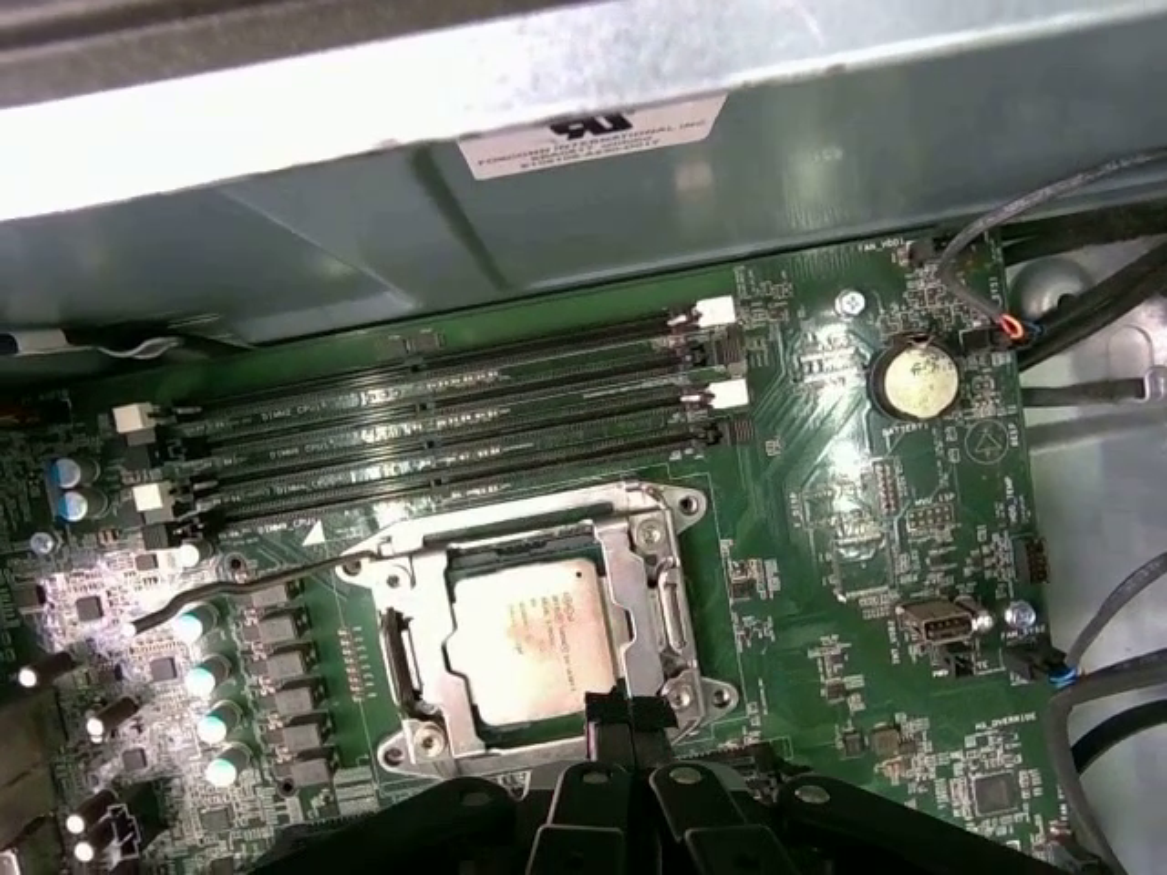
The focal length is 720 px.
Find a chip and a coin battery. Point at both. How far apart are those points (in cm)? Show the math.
Chip: at (524, 638), depth: about 19.3 cm
Coin battery: at (916, 378), depth: about 19.1 cm
Difference across the image: about 12.6 cm
Depth difference = 19.3 - 19.1 = 0.2 cm
Straight-line distance = sqrt(difference across the image^2 + depth difference^2) = sqrt(12.6^2 + 0.2^2) = 12.6 cm
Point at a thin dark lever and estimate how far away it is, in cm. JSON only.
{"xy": [258, 587], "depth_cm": 17.8}
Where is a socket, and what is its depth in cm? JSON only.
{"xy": [520, 544], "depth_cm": 19.6}
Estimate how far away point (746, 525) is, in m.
0.200
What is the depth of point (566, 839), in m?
0.089
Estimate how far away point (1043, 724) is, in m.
0.201
